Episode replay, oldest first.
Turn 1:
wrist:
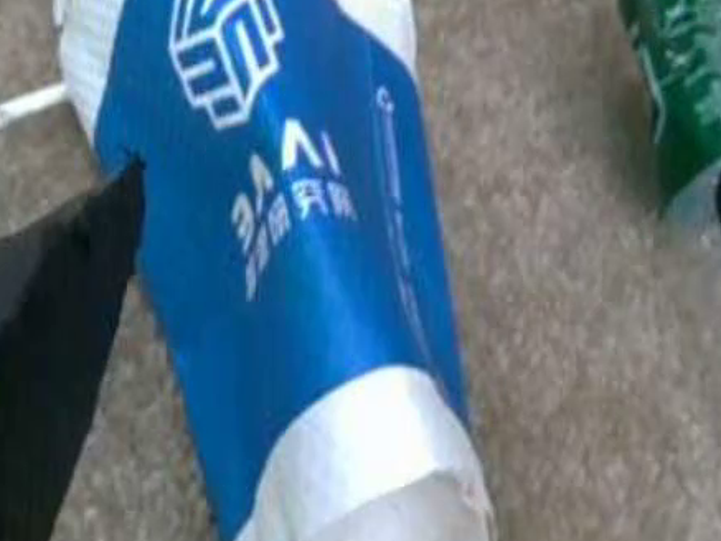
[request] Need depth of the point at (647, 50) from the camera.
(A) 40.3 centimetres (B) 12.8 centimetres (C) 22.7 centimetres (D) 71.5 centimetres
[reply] C
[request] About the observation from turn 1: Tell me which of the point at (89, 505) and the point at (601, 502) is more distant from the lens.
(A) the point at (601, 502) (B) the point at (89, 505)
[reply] A
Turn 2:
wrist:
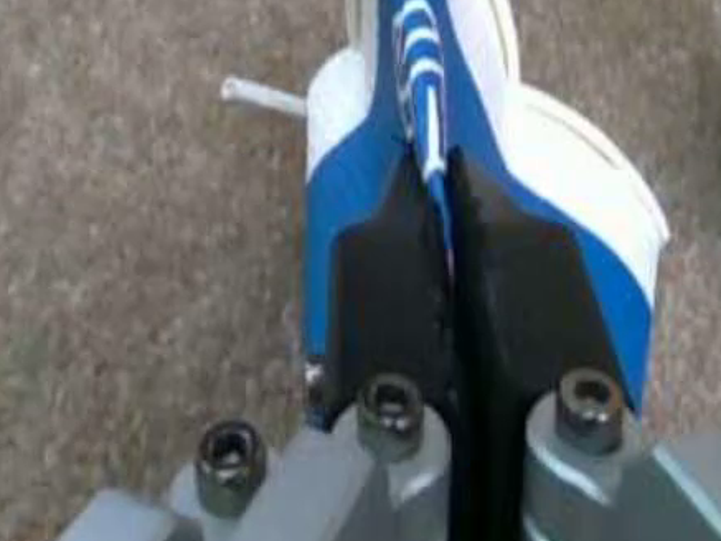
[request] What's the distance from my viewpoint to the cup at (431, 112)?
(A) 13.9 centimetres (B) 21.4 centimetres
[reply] A
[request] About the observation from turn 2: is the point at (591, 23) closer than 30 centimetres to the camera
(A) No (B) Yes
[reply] B
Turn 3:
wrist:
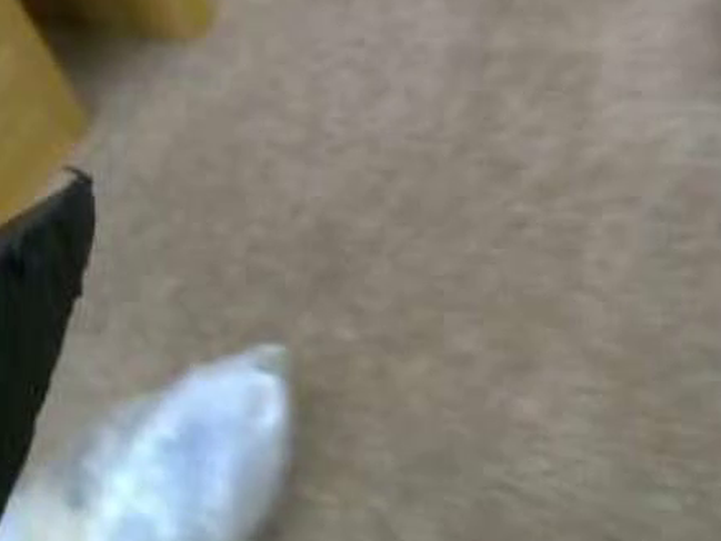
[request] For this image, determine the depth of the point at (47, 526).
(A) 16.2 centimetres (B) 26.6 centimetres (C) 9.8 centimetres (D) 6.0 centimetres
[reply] B
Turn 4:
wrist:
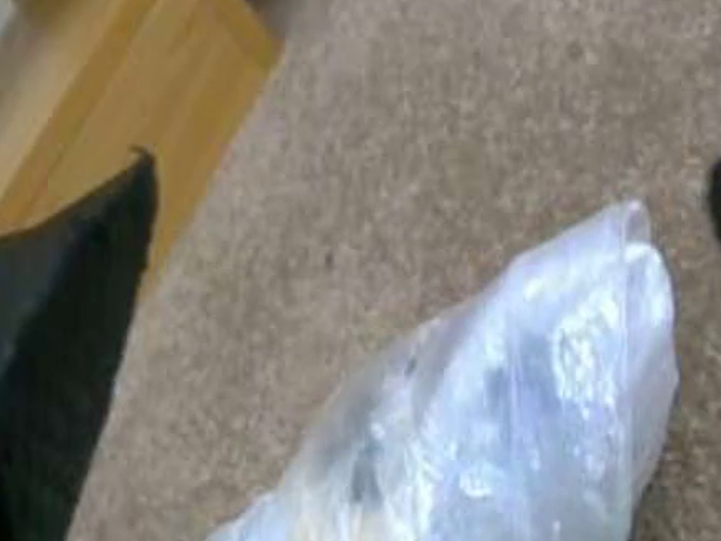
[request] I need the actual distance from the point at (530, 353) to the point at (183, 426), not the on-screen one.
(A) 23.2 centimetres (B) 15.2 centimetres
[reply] A
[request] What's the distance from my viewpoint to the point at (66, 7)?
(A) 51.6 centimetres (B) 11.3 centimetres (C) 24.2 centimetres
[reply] A
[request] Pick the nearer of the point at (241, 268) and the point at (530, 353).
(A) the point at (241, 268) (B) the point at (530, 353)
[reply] B
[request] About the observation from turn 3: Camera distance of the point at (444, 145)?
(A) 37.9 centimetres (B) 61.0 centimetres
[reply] A
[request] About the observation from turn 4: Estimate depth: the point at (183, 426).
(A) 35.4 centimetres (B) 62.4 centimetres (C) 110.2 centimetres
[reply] A
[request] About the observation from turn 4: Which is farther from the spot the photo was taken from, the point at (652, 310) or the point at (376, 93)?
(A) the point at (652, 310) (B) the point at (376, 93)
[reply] B
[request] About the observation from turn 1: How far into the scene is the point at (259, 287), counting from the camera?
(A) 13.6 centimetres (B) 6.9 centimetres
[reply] A
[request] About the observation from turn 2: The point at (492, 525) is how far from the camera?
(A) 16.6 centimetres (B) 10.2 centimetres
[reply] B
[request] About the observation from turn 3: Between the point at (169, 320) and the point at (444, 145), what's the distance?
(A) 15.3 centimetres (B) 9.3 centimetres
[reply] A
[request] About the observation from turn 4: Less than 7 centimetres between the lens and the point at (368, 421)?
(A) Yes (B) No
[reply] B
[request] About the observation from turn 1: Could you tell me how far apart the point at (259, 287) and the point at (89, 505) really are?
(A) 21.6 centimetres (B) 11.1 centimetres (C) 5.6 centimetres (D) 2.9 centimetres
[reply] C
